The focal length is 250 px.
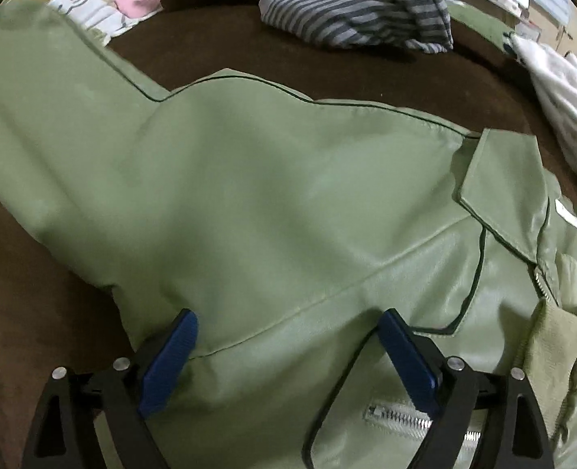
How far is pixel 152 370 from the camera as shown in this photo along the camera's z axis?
0.06 meters

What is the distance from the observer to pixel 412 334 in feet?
0.27

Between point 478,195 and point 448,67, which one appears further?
point 448,67

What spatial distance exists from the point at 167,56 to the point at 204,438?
414mm

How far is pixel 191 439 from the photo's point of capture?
8.1 cm

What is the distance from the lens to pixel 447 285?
0.353ft

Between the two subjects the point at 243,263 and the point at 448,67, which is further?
the point at 448,67

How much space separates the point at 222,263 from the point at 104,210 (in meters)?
0.08

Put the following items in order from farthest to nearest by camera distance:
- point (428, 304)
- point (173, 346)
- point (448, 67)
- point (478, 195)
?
point (448, 67), point (478, 195), point (428, 304), point (173, 346)

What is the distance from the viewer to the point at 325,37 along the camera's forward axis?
0.743 ft

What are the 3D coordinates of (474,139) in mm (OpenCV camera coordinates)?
(165, -86, 163)

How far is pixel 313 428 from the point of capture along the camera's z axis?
8.3 cm

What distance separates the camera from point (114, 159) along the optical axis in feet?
0.44

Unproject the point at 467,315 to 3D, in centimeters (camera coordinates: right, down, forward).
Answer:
(9.5, 4.2, 10.1)

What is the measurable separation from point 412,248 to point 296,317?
2.63 inches

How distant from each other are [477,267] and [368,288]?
0.241ft

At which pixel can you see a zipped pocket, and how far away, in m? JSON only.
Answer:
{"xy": [403, 418], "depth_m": 0.080}

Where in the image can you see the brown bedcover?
(37, 298)

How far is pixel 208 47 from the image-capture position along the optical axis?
0.26 m

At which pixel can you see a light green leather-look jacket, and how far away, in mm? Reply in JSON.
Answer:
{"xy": [273, 200], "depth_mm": 123}
